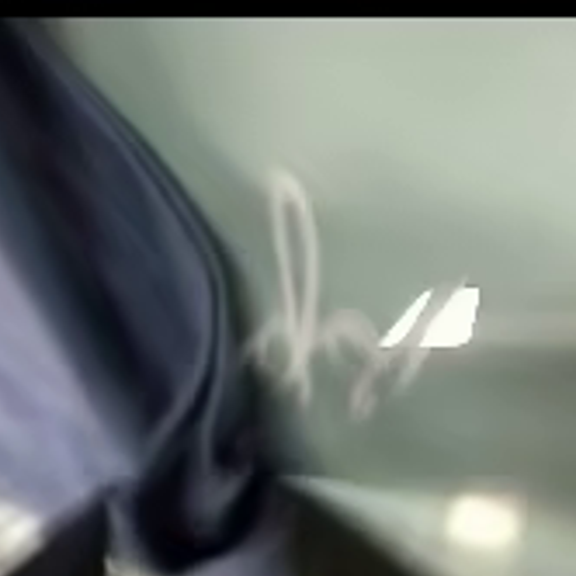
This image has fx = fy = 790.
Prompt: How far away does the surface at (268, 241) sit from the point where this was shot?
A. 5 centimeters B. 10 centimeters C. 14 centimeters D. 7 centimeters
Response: C

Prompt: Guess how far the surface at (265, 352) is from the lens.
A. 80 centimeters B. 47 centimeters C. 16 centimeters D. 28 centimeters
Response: C

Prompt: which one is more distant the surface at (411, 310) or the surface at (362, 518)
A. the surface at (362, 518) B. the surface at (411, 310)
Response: A

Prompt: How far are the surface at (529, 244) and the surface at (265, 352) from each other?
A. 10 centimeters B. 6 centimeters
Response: B

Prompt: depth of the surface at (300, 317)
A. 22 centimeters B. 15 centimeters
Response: B

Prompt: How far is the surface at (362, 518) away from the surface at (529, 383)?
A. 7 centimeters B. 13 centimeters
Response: A

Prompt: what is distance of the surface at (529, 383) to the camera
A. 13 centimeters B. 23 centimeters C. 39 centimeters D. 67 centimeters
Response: A

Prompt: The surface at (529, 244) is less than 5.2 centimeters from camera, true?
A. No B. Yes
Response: A

